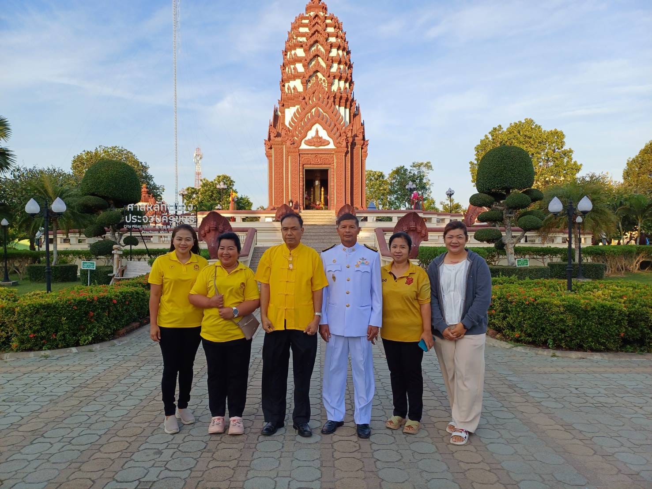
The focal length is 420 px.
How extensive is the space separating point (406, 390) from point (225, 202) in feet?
145

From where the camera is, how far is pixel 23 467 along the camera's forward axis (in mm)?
3209

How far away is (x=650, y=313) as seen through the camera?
612cm

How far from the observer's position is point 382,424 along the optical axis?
13.1 feet

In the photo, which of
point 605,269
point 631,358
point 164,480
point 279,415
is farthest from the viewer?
point 605,269

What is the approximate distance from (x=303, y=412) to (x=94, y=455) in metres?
1.70

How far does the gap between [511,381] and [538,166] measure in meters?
35.5

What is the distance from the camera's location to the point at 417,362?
12.5 feet

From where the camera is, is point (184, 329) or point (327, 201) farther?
point (327, 201)

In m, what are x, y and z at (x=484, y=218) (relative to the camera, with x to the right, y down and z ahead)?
(5.20, -0.86, 13.97)

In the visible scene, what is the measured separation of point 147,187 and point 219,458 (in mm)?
49166

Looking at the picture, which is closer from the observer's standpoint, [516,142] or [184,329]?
[184,329]

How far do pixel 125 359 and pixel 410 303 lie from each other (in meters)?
4.68

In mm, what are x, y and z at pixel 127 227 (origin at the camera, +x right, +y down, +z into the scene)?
(-6924, -608, 14789)

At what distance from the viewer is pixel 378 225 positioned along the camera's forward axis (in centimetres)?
1984

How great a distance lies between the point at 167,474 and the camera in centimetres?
309

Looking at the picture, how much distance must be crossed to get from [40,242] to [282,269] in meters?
23.6

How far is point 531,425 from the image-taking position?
3961 millimetres

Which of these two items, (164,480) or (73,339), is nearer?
(164,480)

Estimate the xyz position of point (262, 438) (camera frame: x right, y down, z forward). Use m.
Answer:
(-0.55, 1.68, 3.68)

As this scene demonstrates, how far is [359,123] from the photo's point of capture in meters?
26.4

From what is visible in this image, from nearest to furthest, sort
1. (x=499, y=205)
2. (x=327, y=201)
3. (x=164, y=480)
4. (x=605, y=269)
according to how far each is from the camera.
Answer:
(x=164, y=480) < (x=499, y=205) < (x=605, y=269) < (x=327, y=201)

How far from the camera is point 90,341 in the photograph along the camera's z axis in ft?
23.0
